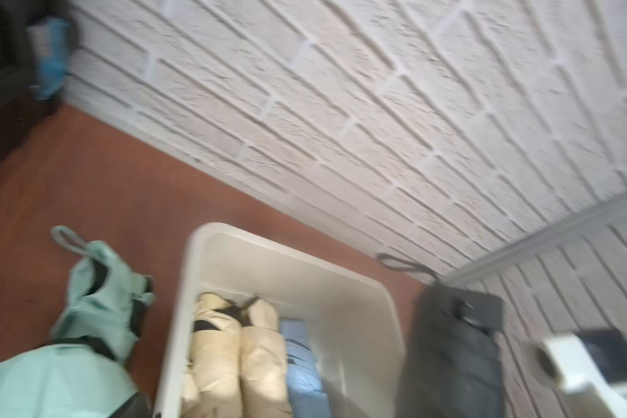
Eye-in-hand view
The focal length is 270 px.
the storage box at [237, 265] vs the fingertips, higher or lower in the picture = higher
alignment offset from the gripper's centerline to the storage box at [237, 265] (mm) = 57 to the left, 77 down
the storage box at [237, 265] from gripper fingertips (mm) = 231
